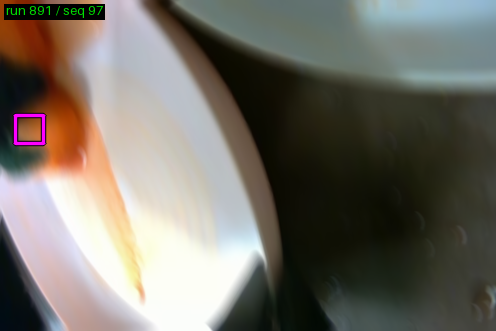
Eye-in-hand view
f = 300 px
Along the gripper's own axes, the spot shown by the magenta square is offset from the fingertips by 4.2 inches left, 1.2 inches up and 2.0 inches forward.
